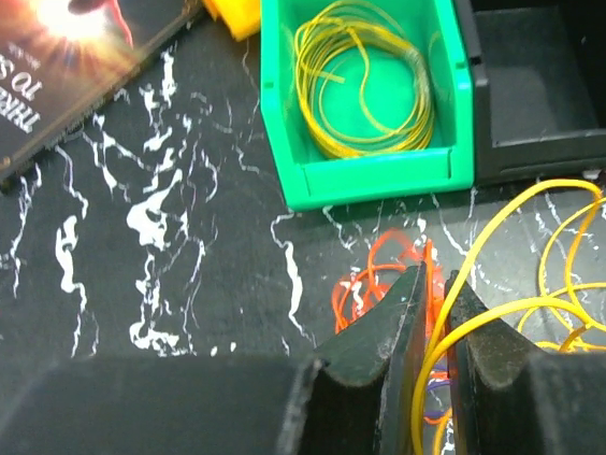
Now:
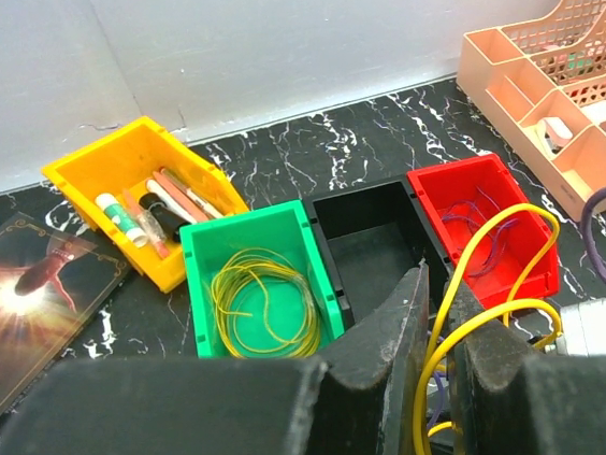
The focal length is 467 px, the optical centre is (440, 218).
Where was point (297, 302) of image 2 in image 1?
[406, 86]
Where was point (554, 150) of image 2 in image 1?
out of view
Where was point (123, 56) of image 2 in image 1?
out of view
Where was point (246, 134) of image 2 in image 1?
out of view
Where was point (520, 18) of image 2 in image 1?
out of view
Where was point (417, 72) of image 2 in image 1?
out of view
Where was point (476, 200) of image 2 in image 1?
out of view
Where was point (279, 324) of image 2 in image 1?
[381, 109]
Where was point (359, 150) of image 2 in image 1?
out of view
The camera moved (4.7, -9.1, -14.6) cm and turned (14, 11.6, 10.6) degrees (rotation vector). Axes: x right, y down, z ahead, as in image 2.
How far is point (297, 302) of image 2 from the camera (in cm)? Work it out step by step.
In image 1: (406, 86)
Lens distortion: small
Without the rotation = (406, 86) rotated by (-14, -11.6, -10.6) degrees = (298, 218)
Shift in y = 218 - 302 = -84 px
Pixels from centre = 218 - 218 = 0 px
Depth = (focal length * move down - pixels from centre * move ahead) / shift = (467 * (-9.1) - 0 * (-14.6)) / (-84) = (-4249.7 - 0) / (-84) = -4249.7 / (-84) = 50.6 cm
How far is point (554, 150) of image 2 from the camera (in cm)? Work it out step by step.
In image 1: out of view, so can't triangulate
Depth by eye ~ 66.2 cm
